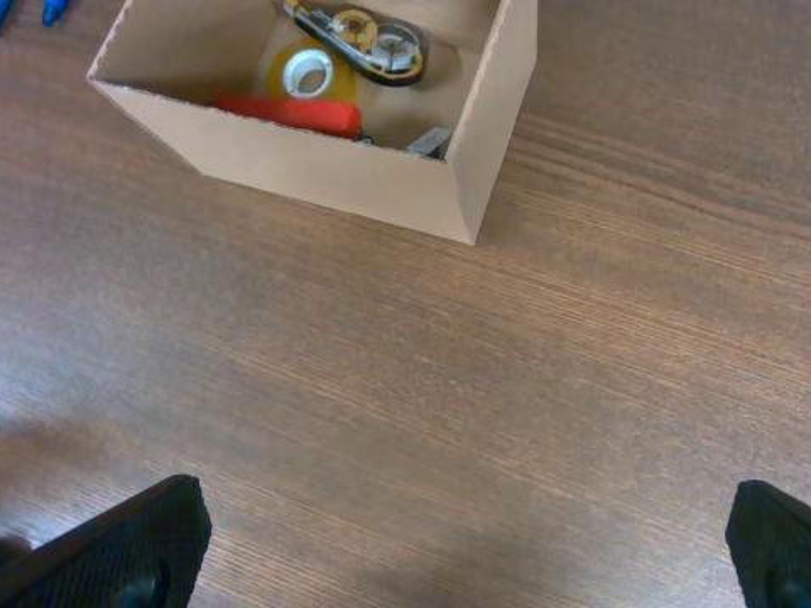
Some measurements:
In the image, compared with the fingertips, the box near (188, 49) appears higher.
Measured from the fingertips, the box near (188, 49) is 33.5 cm away.
